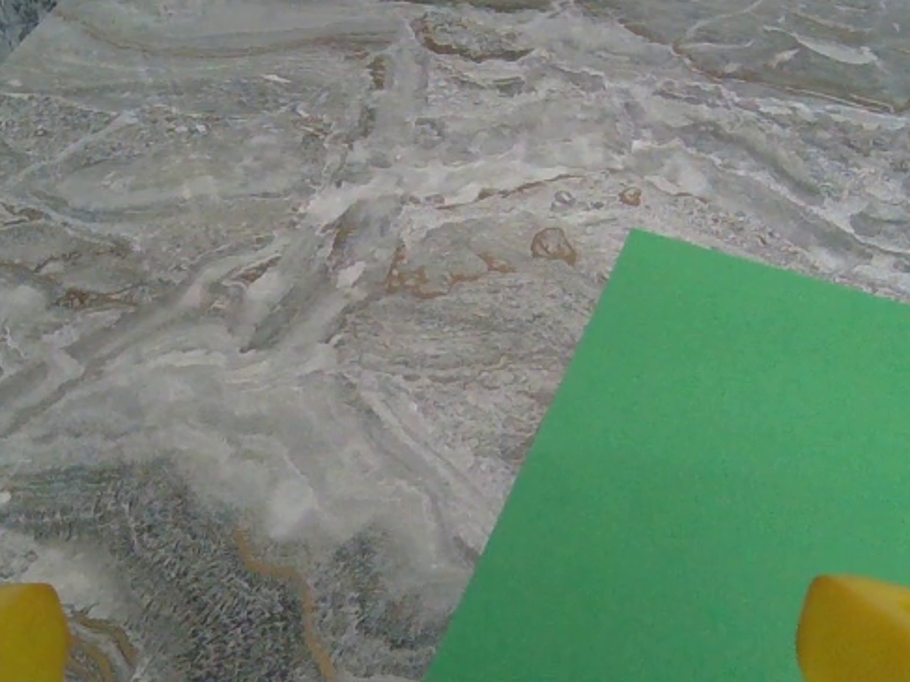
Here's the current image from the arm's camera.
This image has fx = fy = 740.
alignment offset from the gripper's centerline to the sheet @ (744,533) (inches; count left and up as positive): [-2.8, -1.4]
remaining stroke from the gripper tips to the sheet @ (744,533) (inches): 2.4
